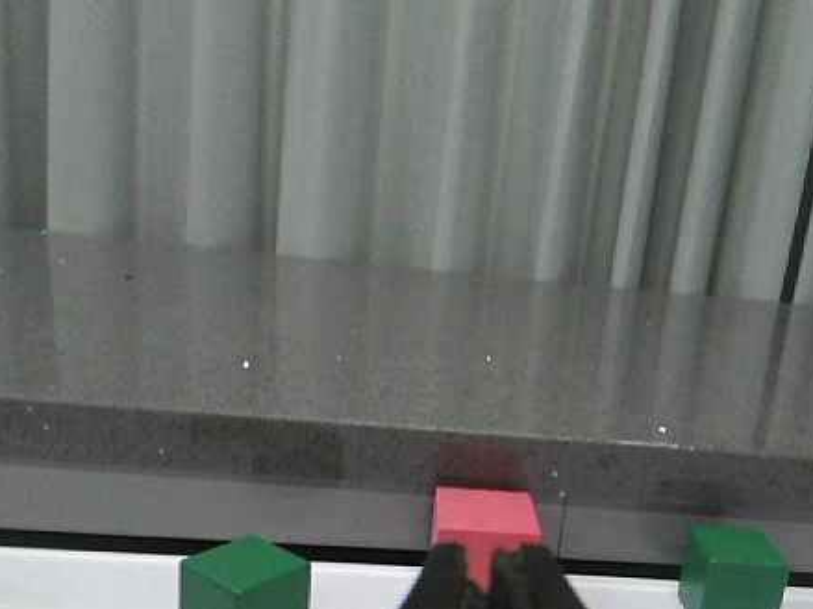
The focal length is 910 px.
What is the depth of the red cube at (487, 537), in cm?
51.8
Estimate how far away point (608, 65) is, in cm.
113.4
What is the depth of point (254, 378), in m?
0.62
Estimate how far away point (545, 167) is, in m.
1.15
